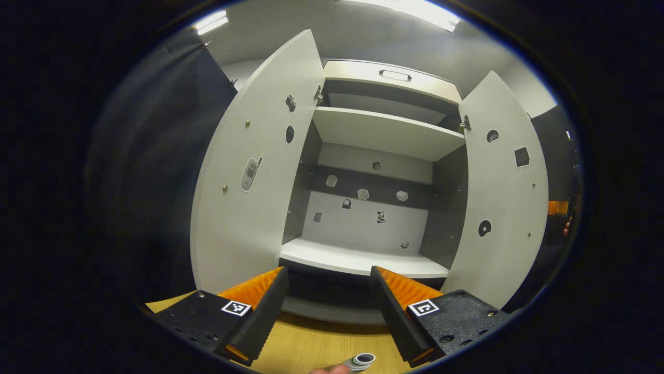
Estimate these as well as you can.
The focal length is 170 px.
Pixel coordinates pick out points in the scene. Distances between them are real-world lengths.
Question: how far away is the spot at <210, 214> from the spot at <405, 206>
Answer: 63.1 cm

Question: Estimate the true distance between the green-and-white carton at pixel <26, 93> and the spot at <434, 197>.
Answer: No green-and-white carton in view, so I can't say.

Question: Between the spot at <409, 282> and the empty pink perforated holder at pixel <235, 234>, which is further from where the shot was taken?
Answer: I don't see an empty pink perforated holder.

Question: What depth does the camera see the spot at <410, 154> at?
Answer: 59.5 cm

